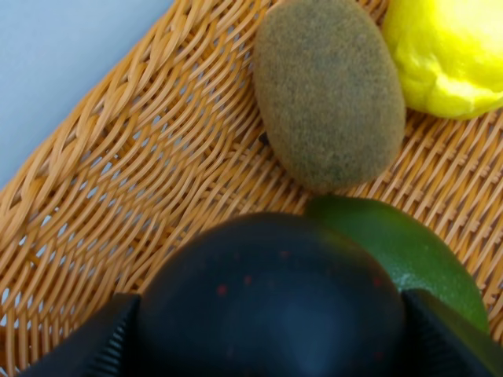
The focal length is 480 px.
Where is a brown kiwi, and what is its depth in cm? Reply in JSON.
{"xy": [329, 89], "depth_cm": 16.5}
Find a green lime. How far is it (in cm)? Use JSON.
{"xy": [409, 251], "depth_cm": 14.2}
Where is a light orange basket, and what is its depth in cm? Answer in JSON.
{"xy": [119, 197], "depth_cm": 18.2}
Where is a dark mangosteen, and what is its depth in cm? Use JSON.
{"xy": [271, 294], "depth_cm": 8.2}
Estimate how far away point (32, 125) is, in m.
0.212
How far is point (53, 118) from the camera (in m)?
0.216
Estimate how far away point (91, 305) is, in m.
0.180
